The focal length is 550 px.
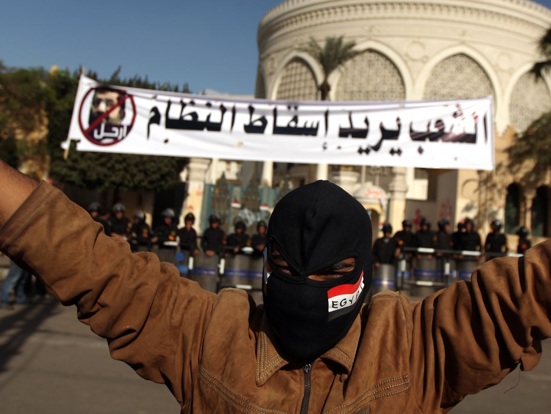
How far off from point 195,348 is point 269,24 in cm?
3201

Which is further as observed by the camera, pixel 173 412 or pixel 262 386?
pixel 173 412

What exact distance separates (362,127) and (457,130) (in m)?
1.62

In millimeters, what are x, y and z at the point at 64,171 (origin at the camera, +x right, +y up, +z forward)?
(-7199, 1257, 19577)

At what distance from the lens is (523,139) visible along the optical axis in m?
21.0

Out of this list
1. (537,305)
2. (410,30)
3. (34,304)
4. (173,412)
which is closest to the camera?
(537,305)

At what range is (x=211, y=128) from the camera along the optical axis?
982 centimetres

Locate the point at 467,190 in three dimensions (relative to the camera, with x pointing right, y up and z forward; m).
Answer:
(7.92, 0.67, 22.02)

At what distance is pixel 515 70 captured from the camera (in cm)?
2679

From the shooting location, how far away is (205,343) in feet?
4.49

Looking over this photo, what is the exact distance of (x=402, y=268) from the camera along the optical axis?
1061 cm

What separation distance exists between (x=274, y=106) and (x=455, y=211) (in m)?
15.0

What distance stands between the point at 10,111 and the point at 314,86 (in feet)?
47.2

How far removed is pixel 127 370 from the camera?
566 cm

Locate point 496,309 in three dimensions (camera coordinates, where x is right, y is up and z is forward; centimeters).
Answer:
(49, -23, 119)

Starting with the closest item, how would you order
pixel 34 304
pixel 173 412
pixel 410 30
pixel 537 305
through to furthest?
pixel 537 305
pixel 173 412
pixel 34 304
pixel 410 30

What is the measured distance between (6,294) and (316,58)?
22.2m

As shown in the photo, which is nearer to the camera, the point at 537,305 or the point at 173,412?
the point at 537,305

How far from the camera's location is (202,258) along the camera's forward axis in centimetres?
962

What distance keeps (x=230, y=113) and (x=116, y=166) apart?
35.5 feet

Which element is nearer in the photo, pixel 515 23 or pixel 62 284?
pixel 62 284

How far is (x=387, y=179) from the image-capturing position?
84.5 ft

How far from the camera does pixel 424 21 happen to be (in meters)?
26.5
